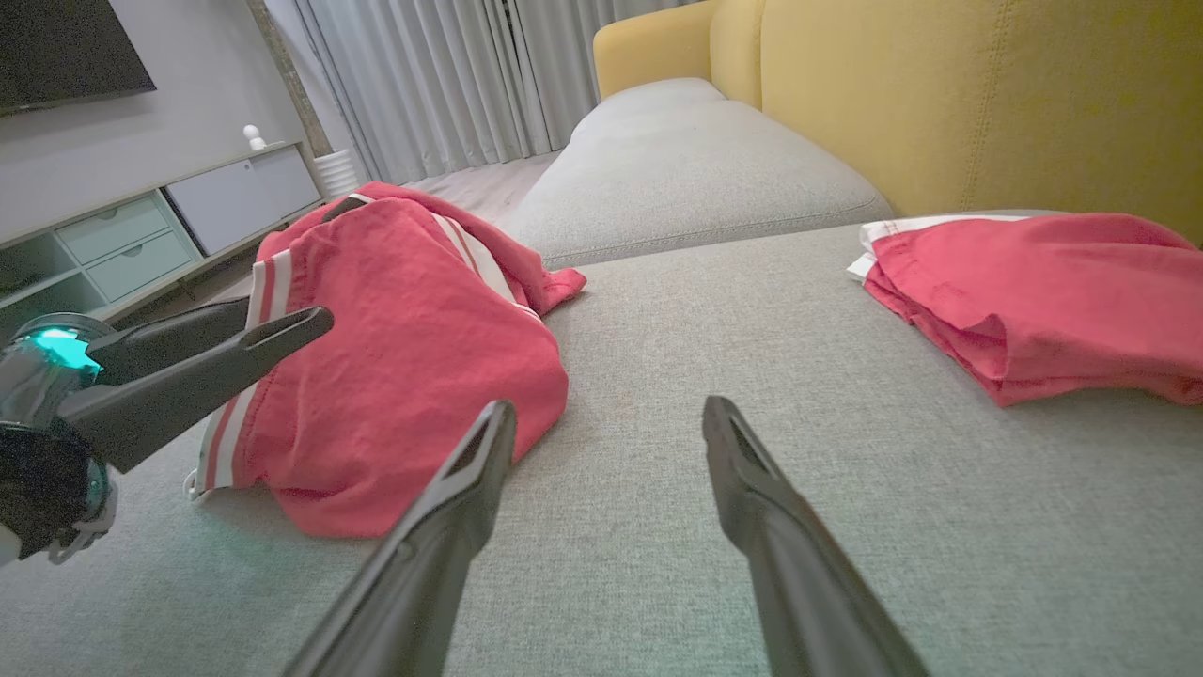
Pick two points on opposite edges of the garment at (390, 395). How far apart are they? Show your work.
True span ≈ 16.5 cm
Opposite edges: (348, 536), (449, 204)
Apparent span = √((449 − 348)² + (536 − 204)²) = 347 px
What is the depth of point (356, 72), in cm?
330.4
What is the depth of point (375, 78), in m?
3.317
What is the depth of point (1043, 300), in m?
0.192
